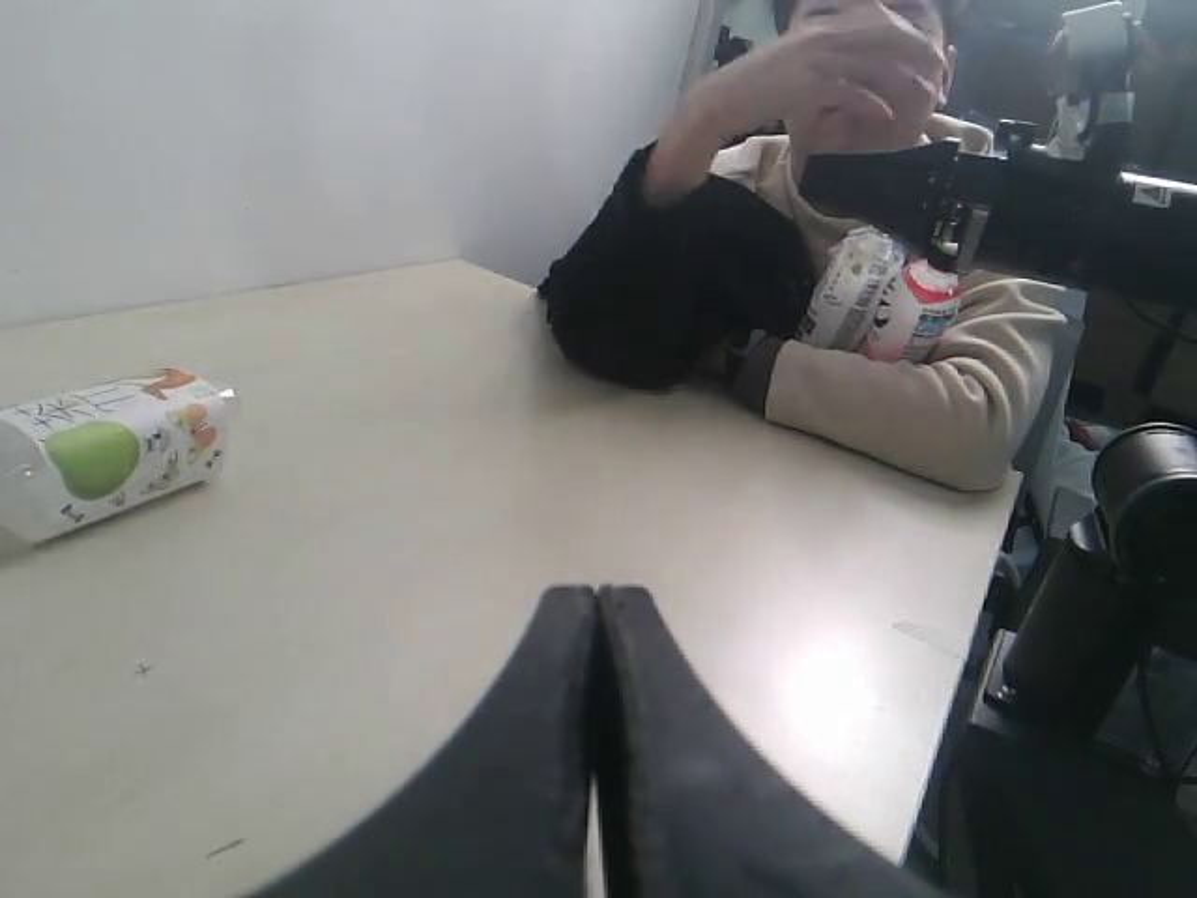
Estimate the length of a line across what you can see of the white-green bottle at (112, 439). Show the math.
True span ≈ 6.9 cm
Edges: (99, 386), (130, 508)
Apparent span = √((130 - 99)² + (508 - 386)²) = 126 px
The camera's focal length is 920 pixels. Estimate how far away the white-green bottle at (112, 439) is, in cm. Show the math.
Distance from the camera = focal length × true span / apparent span = 920 × 6.9 / 126 = 50.4 cm
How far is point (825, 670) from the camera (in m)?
0.52
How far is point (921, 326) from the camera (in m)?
0.87
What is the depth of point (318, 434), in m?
0.65
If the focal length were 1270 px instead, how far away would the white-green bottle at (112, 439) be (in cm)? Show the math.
Distance from the camera = focal length × true span / apparent span = 1270 × 6.9 / 126 = 69.5 cm
